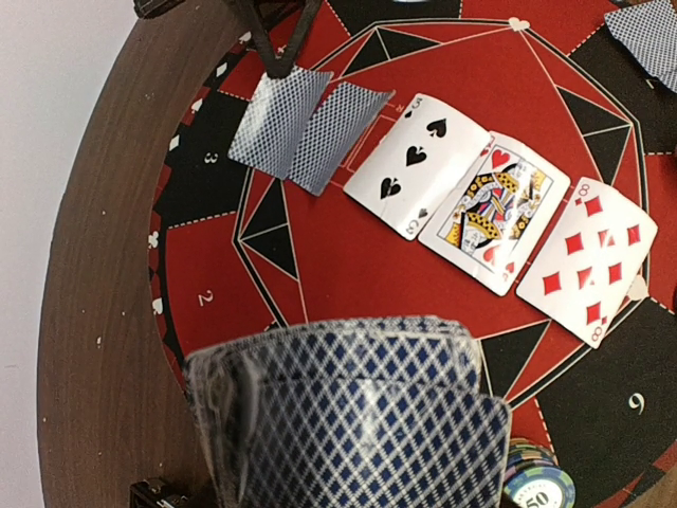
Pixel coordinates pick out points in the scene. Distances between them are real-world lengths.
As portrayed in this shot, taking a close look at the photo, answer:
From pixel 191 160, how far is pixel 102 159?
0.177 m

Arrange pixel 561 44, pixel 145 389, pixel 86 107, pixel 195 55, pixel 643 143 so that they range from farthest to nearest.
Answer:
pixel 86 107, pixel 195 55, pixel 145 389, pixel 561 44, pixel 643 143

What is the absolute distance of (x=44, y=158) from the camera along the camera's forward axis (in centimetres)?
34.1

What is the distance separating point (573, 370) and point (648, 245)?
8.7cm

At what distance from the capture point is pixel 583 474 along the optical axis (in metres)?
0.152

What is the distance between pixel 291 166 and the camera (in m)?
0.243

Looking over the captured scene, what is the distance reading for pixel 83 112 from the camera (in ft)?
1.235

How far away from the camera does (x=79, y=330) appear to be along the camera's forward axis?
31.4cm

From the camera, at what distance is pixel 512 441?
16.6 centimetres

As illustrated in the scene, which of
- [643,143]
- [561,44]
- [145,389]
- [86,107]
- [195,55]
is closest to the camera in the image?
[643,143]

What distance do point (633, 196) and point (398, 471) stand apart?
0.706 ft

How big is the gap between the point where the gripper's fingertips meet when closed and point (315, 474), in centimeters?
4.8

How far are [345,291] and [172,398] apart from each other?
174mm

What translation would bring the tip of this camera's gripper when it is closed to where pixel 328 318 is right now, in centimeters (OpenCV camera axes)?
(-1.4, -1.9, 12.6)

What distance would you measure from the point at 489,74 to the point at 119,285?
364 millimetres

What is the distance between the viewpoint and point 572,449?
158mm

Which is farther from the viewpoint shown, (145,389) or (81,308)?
(81,308)

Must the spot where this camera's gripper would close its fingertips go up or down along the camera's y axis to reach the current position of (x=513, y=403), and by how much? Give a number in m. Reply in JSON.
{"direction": "down", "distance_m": 0.026}

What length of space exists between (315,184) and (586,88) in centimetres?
20.1

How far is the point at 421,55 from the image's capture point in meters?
0.226

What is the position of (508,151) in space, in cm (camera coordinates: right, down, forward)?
(9.6, -6.8, 19.2)

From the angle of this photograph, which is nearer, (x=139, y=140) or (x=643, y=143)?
(x=643, y=143)

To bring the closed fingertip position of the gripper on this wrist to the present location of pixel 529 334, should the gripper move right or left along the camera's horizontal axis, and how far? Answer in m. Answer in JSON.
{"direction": "right", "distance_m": 0.100}

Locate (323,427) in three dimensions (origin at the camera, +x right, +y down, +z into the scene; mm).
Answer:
(-4, 25, 51)

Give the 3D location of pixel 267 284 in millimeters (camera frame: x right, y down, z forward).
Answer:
(-55, 13, 236)

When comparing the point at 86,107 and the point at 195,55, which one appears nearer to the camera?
the point at 195,55

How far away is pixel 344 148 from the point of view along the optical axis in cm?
23.1
